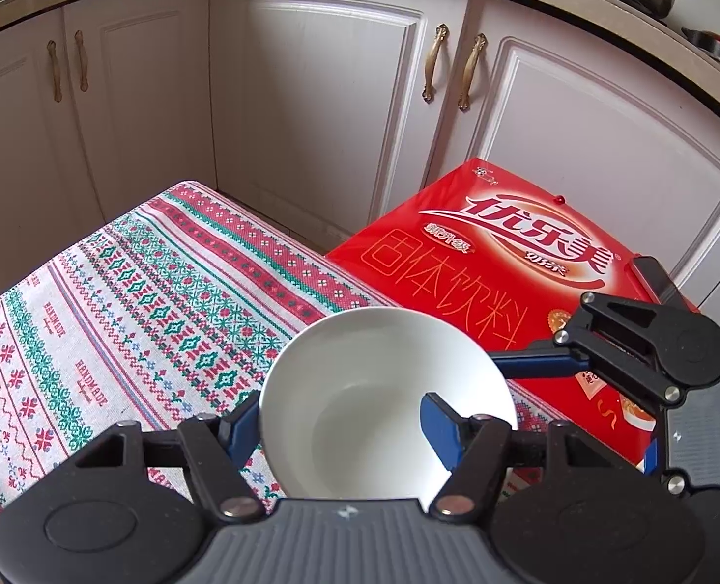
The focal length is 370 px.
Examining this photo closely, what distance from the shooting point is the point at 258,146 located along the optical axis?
85.7 centimetres

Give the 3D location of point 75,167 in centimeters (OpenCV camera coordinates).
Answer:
(-63.2, -29.3, 60.3)

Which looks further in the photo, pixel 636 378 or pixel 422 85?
pixel 422 85

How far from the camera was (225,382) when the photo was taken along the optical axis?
0.19m

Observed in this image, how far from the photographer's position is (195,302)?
229 mm

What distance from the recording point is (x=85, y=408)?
16.2cm

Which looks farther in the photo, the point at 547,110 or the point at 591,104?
the point at 547,110

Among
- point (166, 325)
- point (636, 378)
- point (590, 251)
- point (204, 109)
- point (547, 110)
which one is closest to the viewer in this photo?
point (636, 378)

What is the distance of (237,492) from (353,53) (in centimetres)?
69.7

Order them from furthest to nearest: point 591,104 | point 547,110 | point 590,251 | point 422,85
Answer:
point 422,85 → point 547,110 → point 591,104 → point 590,251

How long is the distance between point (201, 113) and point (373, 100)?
0.53m

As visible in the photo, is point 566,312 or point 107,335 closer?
point 107,335

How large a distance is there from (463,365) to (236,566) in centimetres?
14.6

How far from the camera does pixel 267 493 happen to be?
15.6 cm

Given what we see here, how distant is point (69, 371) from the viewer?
0.572 feet

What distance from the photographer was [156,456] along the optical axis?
8.1 centimetres

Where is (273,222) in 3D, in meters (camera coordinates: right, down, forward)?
(-0.240, -0.197, 1.001)

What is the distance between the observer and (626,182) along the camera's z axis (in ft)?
1.46

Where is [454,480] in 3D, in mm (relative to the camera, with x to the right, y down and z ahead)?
(20, 38, 66)

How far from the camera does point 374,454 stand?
0.519 ft

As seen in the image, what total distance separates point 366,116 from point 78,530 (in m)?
0.71

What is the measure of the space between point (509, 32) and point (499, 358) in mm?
524

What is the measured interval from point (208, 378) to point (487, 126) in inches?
22.13
